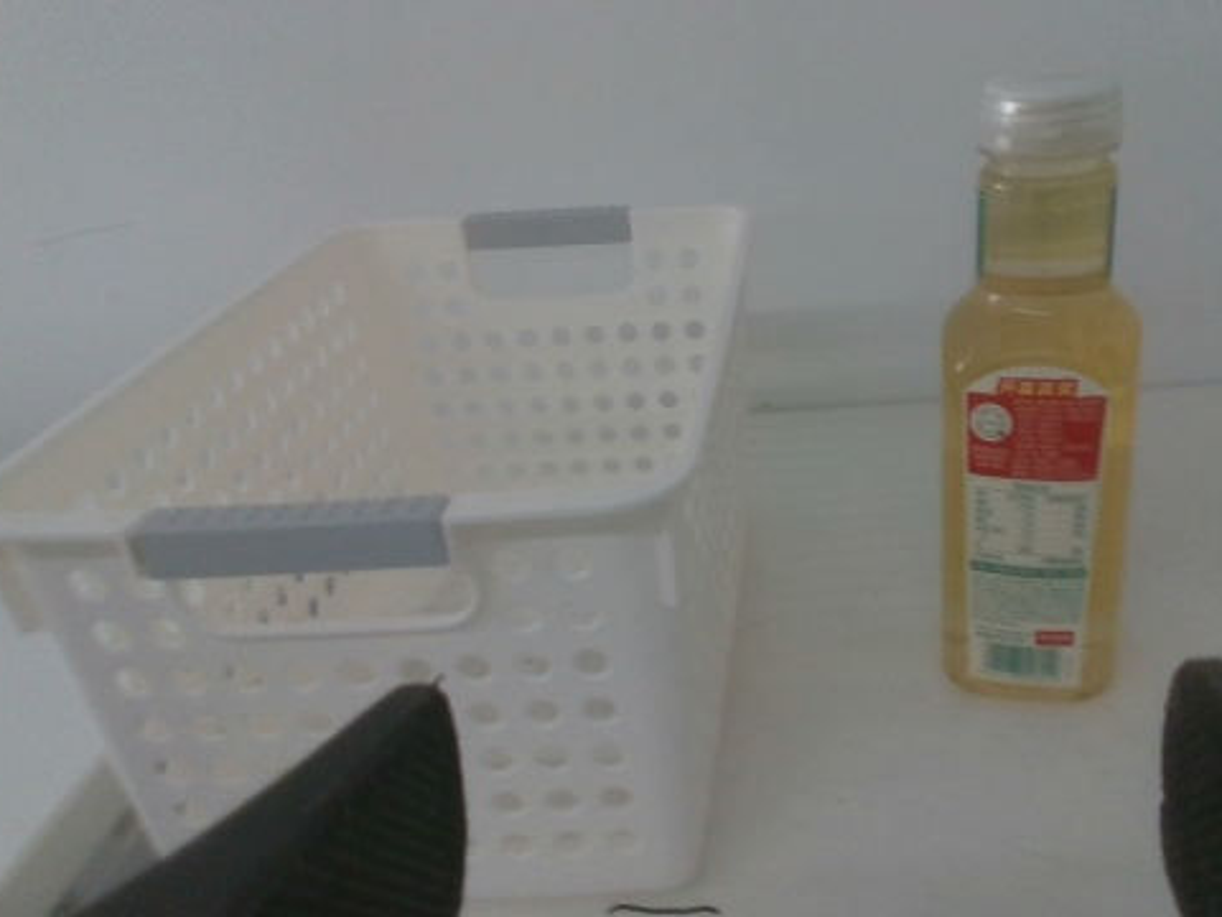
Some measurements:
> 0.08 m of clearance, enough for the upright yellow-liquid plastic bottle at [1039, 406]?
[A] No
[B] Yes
[B]
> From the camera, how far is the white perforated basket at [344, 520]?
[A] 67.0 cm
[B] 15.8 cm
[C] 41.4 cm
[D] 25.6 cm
[D]
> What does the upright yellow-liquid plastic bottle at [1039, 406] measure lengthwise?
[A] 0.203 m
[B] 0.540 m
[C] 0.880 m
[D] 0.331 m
[A]
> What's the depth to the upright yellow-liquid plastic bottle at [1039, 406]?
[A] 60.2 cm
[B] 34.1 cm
[B]
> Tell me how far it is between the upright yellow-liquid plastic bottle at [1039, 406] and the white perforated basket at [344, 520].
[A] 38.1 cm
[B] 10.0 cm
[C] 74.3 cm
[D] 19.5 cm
[D]
